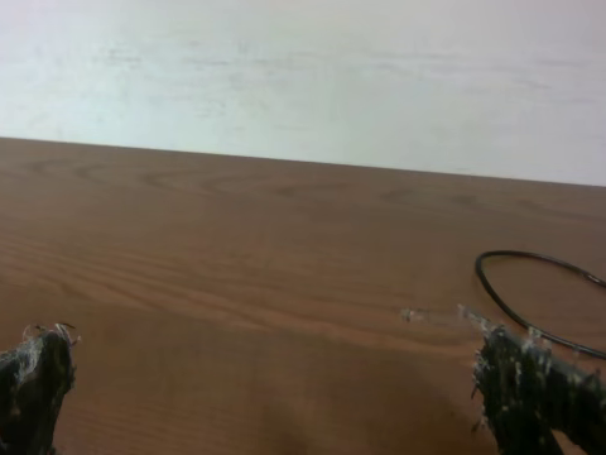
Operator: Depth estimate for the point at (25, 266), please. Round it.
Robot: Close to 39 centimeters.
Operator: Less than 22 centimeters between the lens and the point at (41, 252)? Return a boolean.
Robot: false
Operator: Of the point at (54, 396) and the point at (298, 34), is the latter farther from the camera? Return a boolean.
Robot: true
Operator: please estimate depth for the point at (586, 271)
Round it.
Robot: Around 42 centimeters.
